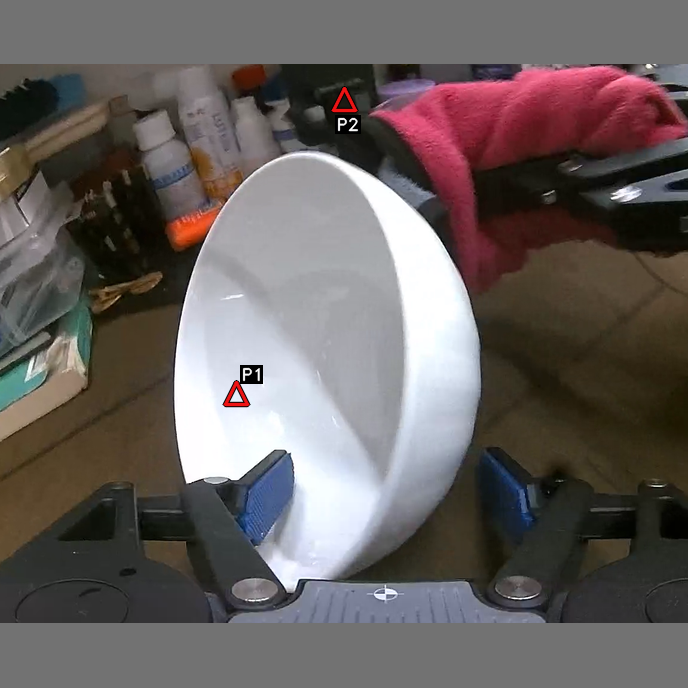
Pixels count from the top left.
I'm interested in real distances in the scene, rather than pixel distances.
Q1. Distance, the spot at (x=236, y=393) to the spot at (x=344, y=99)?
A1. 223 mm

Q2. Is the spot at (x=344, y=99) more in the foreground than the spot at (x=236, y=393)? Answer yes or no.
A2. no

